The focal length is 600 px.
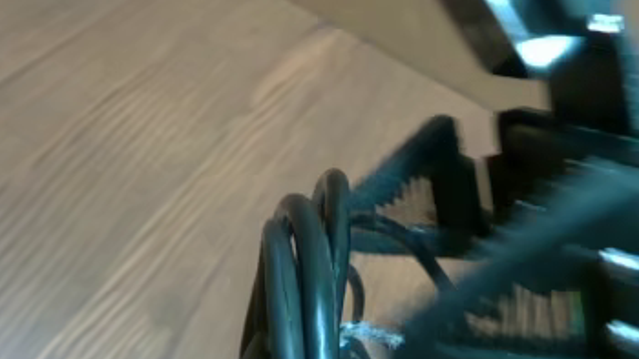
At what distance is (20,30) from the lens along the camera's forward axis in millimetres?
627

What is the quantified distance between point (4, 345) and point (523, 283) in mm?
394

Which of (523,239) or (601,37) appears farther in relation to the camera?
(601,37)

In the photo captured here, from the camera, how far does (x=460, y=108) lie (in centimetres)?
84.0

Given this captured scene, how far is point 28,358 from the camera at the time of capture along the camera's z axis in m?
0.424

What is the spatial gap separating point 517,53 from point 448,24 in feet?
2.075

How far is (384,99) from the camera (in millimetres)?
786

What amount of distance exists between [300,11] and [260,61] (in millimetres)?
153

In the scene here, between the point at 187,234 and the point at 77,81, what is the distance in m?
0.212

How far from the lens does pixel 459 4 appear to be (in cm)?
21.1

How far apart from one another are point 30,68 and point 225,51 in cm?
22.7

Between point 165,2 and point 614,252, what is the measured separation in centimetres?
70.2

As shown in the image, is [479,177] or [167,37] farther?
[167,37]

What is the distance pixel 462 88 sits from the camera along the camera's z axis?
856mm

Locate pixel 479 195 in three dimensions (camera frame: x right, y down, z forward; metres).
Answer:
(0.071, 0.007, 0.266)

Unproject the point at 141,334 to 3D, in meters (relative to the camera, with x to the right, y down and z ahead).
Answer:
(-0.138, 0.120, 0.465)

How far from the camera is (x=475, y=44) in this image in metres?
0.220

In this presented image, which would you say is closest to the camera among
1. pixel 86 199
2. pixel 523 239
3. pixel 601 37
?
pixel 523 239

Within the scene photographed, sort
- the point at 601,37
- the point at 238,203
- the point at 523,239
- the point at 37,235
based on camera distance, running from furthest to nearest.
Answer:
the point at 238,203 > the point at 37,235 > the point at 601,37 > the point at 523,239

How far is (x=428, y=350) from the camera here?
0.521 feet

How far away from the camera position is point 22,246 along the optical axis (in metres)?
0.475

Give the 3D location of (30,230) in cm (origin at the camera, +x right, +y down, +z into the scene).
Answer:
(-23.7, 4.2, 48.6)

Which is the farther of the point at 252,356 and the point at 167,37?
the point at 167,37
